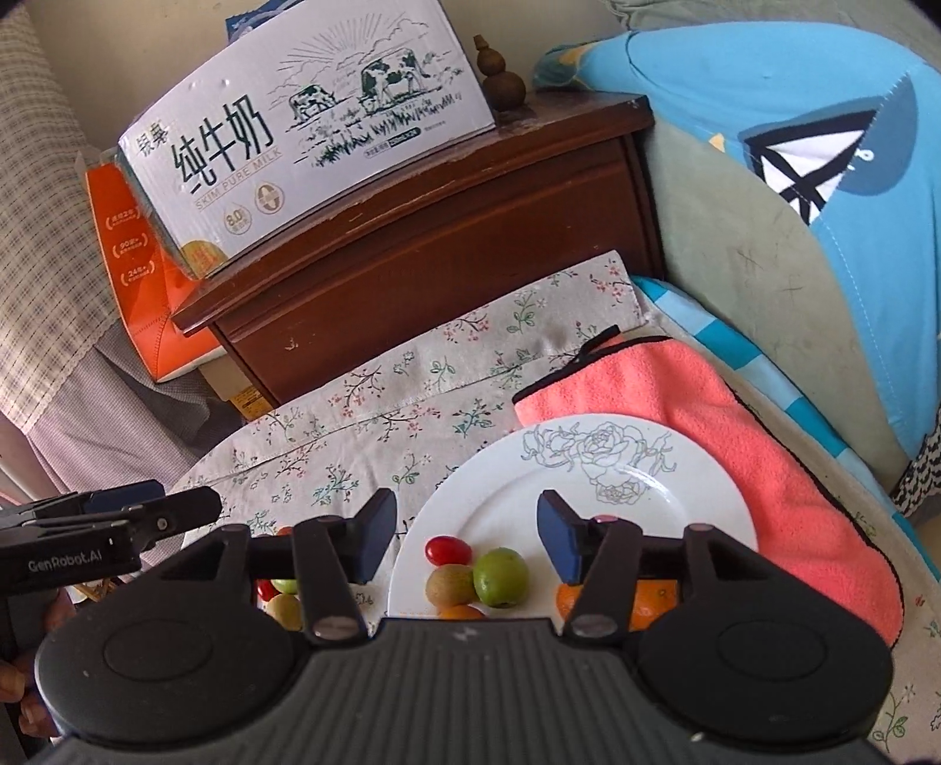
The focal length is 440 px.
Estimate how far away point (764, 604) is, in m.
0.053
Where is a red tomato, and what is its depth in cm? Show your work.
Position in the image: (442, 551)
Opposite edges: (424, 551), (471, 549)
Size in pixels = sqrt((471 - 424)^2 + (551 - 549)^2) = 47 px
Physical size: about 2.7 cm
Depth = focal length * physical size / size in pixels = 440 * 2.7 / 47 = 25.3 cm
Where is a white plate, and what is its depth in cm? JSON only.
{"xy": [632, 468], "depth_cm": 23.8}
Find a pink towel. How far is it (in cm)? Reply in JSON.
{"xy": [651, 378], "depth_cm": 26.5}
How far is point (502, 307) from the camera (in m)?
0.394
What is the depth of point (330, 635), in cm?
5.5
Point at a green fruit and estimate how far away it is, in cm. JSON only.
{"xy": [501, 572], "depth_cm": 21.0}
